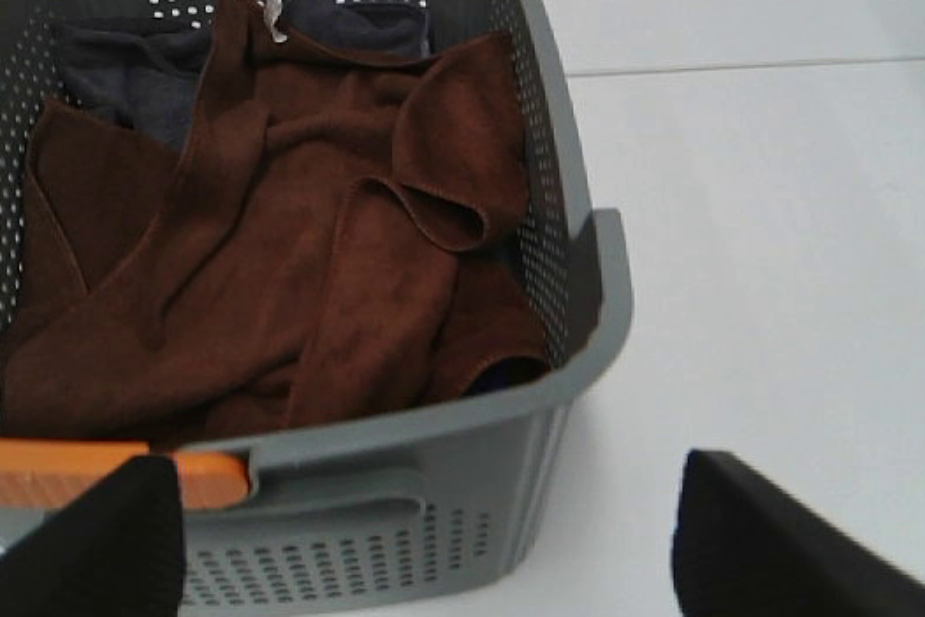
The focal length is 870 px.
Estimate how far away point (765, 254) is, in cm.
53.0
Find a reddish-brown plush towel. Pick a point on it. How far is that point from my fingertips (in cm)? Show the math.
Where the fingertips would meet: pixel (426, 514), depth ≈ 12.1 cm
Reddish-brown plush towel: pixel (292, 273), depth ≈ 39.1 cm
Forward = object depth − fingertip depth = 39.1 − 12.1 = 27.0 cm
Right of the fingertips ≈ -6.1 cm
Down from the fingertips ≈ -3.8 cm
Straight-line distance = √(forward² + right² + down²) = √(27.0² + (-6.1)² + (-3.8)²) = 27.9 cm
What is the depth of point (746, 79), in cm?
62.8
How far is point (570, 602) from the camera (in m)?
0.41
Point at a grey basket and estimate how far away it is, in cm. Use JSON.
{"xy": [408, 505], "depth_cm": 29.0}
